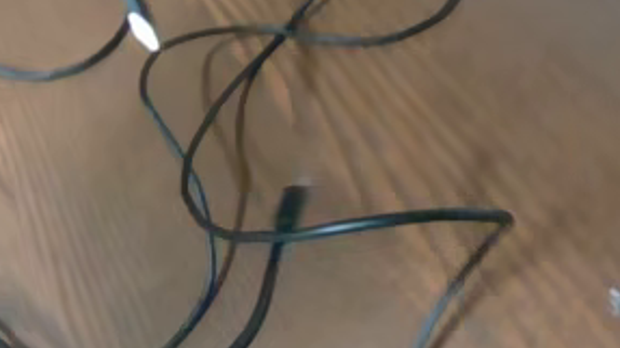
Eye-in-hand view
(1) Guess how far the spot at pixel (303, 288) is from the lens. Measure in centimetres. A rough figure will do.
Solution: That's 39 centimetres.
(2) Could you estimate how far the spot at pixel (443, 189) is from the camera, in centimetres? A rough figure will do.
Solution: Estimated at 39 centimetres.
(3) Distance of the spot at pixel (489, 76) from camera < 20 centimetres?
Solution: nope
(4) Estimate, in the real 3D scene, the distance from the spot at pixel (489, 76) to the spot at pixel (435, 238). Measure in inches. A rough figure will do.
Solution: The distance is about 4 inches.
